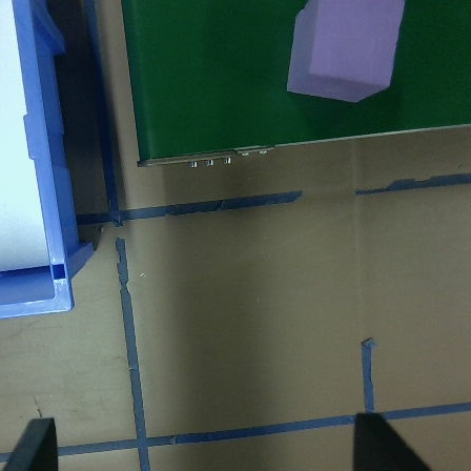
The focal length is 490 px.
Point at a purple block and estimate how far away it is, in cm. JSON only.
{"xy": [346, 39], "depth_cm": 33.6}
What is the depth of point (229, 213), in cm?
47.6
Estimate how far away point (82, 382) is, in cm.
49.9
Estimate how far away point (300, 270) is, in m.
0.483
